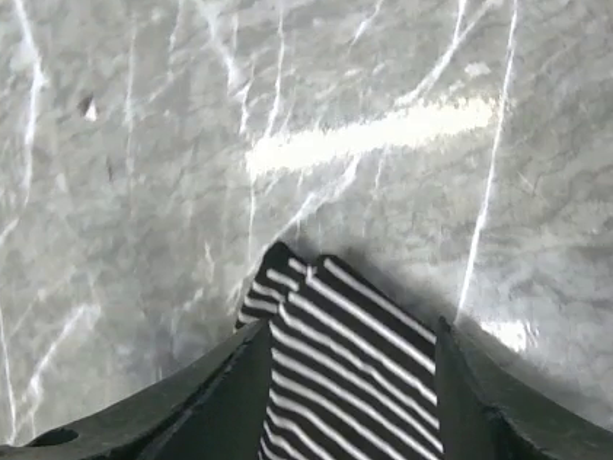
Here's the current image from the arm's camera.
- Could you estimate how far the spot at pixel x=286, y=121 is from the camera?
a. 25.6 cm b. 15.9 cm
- a.
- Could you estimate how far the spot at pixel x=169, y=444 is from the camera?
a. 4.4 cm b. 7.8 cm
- b.
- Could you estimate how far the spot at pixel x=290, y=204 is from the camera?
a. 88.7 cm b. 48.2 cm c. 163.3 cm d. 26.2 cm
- d.
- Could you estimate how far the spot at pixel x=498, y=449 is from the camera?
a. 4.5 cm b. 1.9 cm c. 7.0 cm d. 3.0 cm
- c.
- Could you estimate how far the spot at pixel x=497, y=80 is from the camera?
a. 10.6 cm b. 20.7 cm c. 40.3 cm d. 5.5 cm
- b.
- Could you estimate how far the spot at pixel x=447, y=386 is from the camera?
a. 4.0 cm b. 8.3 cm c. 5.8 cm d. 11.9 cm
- d.
